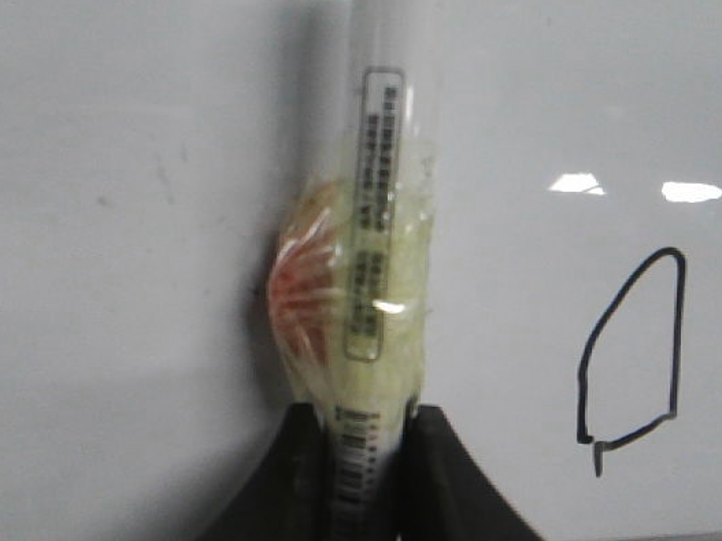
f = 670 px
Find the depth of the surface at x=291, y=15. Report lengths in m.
0.121 m.
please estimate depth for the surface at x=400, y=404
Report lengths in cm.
10.6 cm.
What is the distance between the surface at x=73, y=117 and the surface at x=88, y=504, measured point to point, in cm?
7.1 cm.
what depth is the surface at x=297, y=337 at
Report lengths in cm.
11.0 cm.
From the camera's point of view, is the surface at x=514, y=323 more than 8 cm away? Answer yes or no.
Yes.
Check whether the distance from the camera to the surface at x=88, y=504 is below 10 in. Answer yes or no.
Yes.
